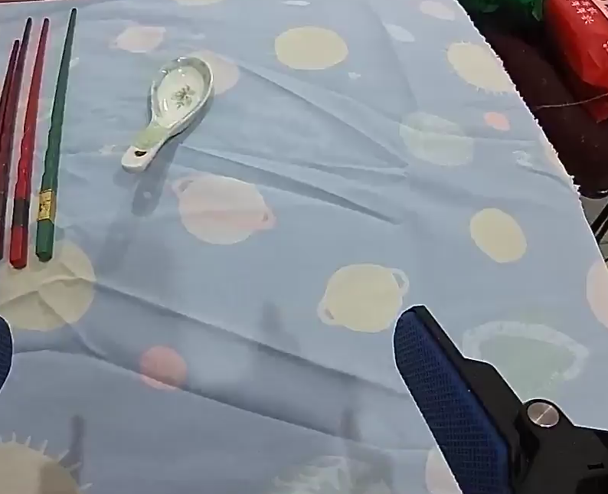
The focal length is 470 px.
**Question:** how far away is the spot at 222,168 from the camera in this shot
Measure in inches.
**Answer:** 9.7

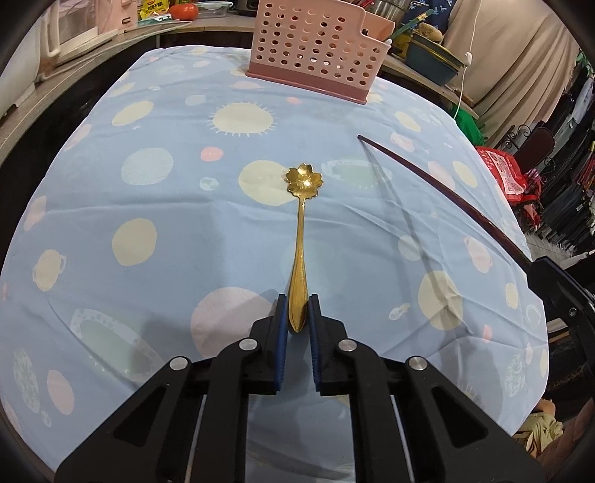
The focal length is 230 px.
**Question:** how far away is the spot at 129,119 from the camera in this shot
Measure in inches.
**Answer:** 7.0

